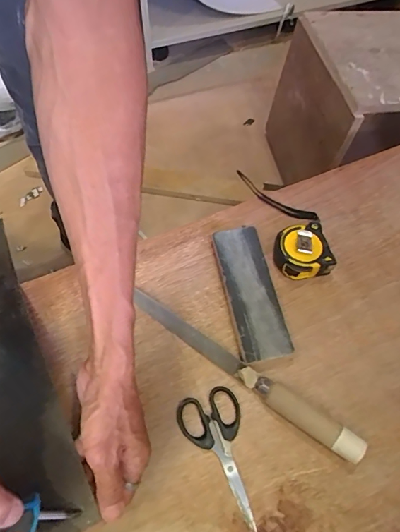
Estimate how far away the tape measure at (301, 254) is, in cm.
51.5
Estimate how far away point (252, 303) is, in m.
0.481
